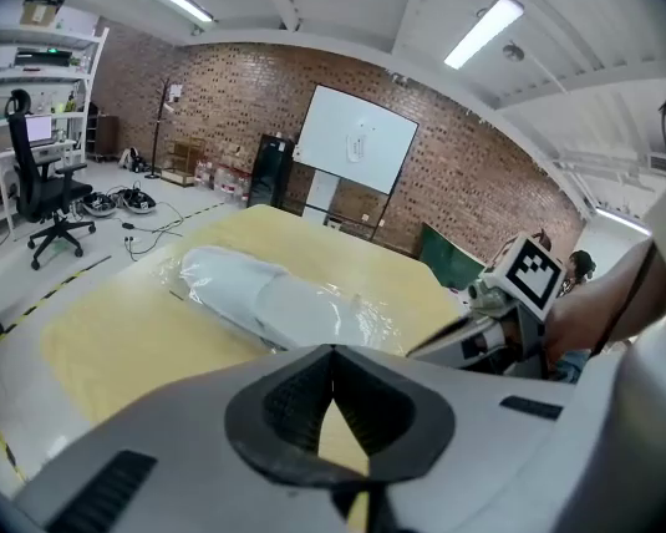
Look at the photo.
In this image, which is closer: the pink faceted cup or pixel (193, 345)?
Not in frame

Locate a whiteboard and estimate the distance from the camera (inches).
(356, 143), 69.7 inches

